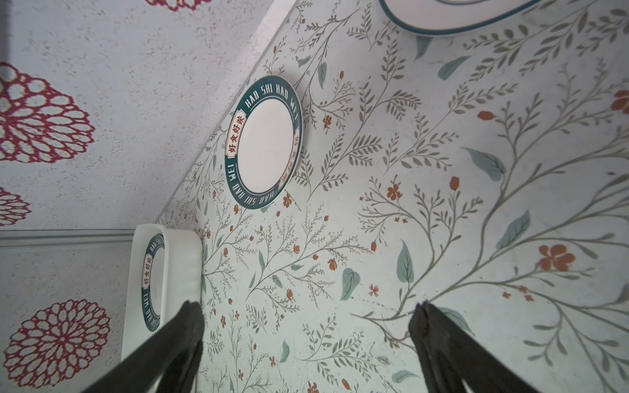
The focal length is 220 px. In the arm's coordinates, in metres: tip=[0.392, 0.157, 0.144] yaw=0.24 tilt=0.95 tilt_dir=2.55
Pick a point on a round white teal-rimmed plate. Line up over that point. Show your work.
Round white teal-rimmed plate: pixel (263, 143)
Where the gripper would land: (412, 275)
Offset right in the picture: about -0.196 m
Offset up in the picture: about 0.158 m
Picture right, in the arm's axes = (cos(yaw), sin(yaw)) = (cos(0.24), sin(0.24)) = (0.971, 0.238)
Picture up, in the arm's axes = (-sin(yaw), cos(yaw)) = (-0.238, 0.971)
Move = offset right * picture right + offset up * picture up = -0.196 * (0.971, 0.238) + 0.158 * (-0.238, 0.971) = (-0.228, 0.107) m
New position = tip + move = (0.392, 0.157) + (-0.228, 0.107) = (0.164, 0.264) m
Distance to move = sqrt((-0.228)^2 + 0.107^2) = 0.252 m
Lined up before the move (within 0.02 m)? 0.252 >= 0.02, so no
